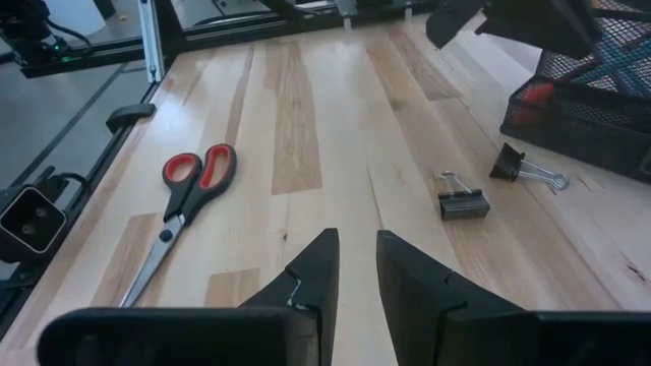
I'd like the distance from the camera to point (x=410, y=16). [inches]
22.6 in from the camera.
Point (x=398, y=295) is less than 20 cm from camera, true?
yes
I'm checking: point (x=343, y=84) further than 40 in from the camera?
no
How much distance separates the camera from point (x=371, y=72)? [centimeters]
Approximately 44.3 cm.
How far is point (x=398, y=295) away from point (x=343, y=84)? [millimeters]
My estimate is 381 mm.
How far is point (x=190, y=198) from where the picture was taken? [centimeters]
Estimated at 29.1 cm.
